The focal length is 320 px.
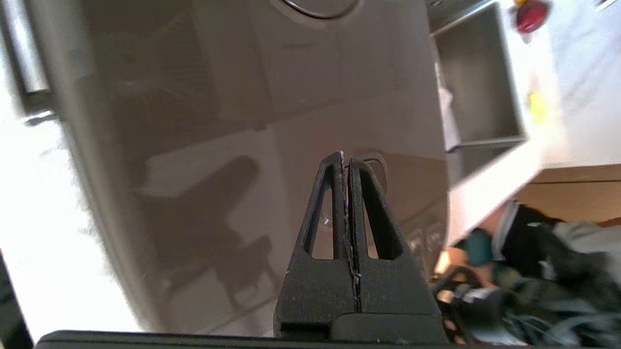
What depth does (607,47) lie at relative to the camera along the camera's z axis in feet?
2.645

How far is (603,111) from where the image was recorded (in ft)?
2.809

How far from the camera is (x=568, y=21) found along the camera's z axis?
0.842 metres

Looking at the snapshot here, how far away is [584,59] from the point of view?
844 mm

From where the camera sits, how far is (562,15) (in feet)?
2.780

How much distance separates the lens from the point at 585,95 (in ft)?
2.853

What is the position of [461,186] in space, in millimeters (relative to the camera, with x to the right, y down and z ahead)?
(324, 17, 677)

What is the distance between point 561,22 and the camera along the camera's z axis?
0.853 m

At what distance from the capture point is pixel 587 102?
2.864ft

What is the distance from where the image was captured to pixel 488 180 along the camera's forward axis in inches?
28.49
